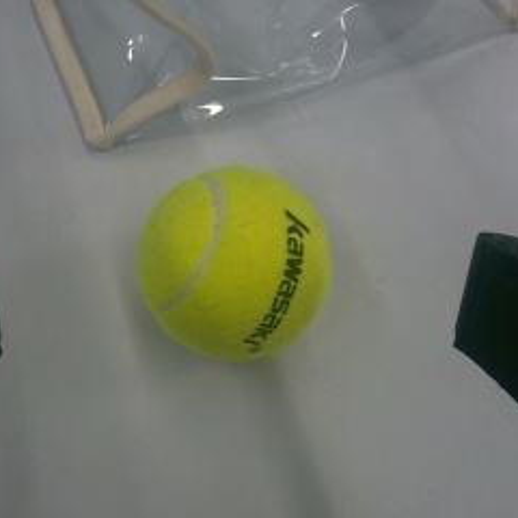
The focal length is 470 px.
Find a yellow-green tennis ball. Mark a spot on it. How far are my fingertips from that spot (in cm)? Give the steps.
Where the fingertips would meet: pixel (230, 286), depth ~ 11.2 cm
Yellow-green tennis ball: pixel (234, 266), depth ~ 13.6 cm
Forward = object depth - fingertip depth = 13.6 - 11.2 = 2.4 cm
Right of the fingertips ~ 0.3 cm
Down from the fingertips ~ -0.4 cm
Distance = sqrt(forward**2 + right**2 + down**2) = sqrt(2.4**2 + 0.3**2 + (-0.4)**2) = 2.5 cm
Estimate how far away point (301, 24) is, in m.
0.263
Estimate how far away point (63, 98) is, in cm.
24.4
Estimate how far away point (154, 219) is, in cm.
15.5
